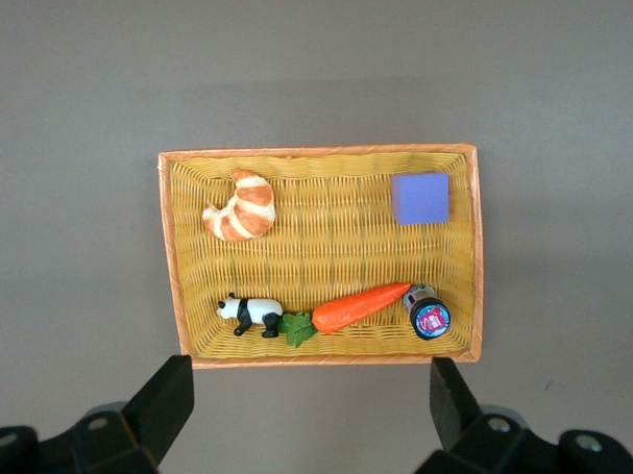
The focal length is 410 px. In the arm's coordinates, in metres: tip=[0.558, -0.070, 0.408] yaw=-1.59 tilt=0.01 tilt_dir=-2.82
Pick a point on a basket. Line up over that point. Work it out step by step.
Basket: at (335, 244)
Going straight down, the gripper lands at: (329, 245)
Error right in the picture ≈ 0.008 m
Error up in the picture ≈ 0.001 m
Picture right, in the arm's axes = (cos(yaw), sin(yaw)) = (cos(-1.59), sin(-1.59)) = (-0.019, -1.000)
Picture up, in the arm's axes = (-sin(yaw), cos(yaw)) = (1.000, -0.019)
Move = error right × picture right + error up × picture up = 0.008 × (-0.019, -1.000) + 0.001 × (1.000, -0.019) = (0.001, -0.008) m
Target = tip + move = (0.558, -0.070) + (0.001, -0.008) = (0.559, -0.078) m
Distance to move = √(0.001² + (-0.008)²) = 0.008 m
Lined up to begin with (within 0.02 m)? 0.008 < 0.02, so yes
